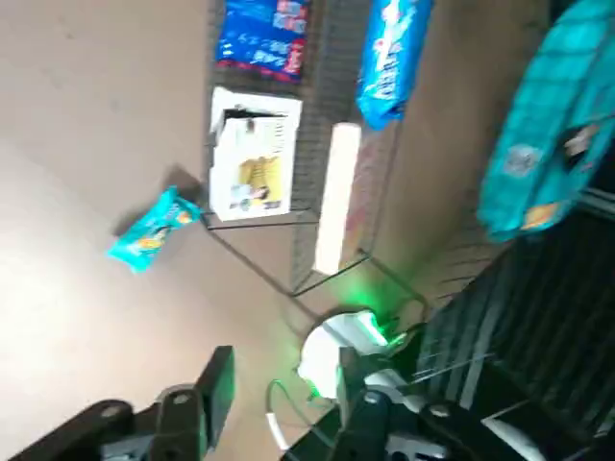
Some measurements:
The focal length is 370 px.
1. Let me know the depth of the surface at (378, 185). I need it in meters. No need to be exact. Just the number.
0.46
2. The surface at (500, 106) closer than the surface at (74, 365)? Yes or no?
No.
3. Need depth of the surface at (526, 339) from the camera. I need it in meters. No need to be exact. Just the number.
0.81
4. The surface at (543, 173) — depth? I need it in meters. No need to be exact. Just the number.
0.19
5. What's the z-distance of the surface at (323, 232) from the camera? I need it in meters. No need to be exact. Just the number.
0.38
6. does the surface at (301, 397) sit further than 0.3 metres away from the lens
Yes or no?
Yes.
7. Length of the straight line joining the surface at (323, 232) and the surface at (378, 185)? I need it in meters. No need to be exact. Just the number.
0.12
